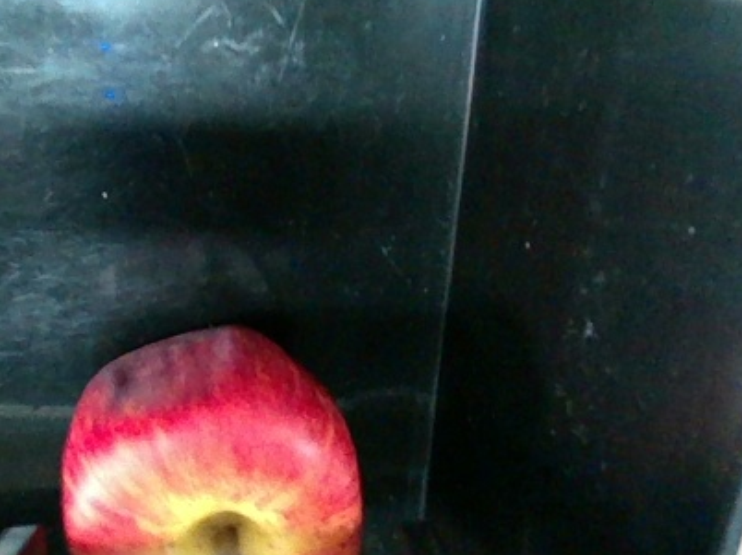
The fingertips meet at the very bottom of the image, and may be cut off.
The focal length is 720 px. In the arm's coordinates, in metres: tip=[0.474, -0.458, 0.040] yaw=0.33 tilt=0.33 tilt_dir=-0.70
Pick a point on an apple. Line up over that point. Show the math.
Apple: at (213, 502)
Where the gripper would land: (222, 549)
Gap right in the picture: about -0.003 m
Gap up in the picture: about 0.026 m
Picture right, in the arm's axes = (cos(yaw), sin(yaw)) = (cos(0.33), sin(0.33)) = (0.946, 0.324)
Picture up, in the arm's axes = (-sin(yaw), cos(yaw)) = (-0.324, 0.946)
Move = gap right * picture right + gap up * picture up = -0.003 * (0.946, 0.324) + 0.026 * (-0.324, 0.946) = (-0.011, 0.024) m
New position = tip + move = (0.474, -0.458) + (-0.011, 0.024) = (0.463, -0.434) m
Length of the move = sqrt((-0.011)^2 + 0.024^2) = 0.026 m
Lined up before moving (within 0.02 m)? 0.026 >= 0.02, so no
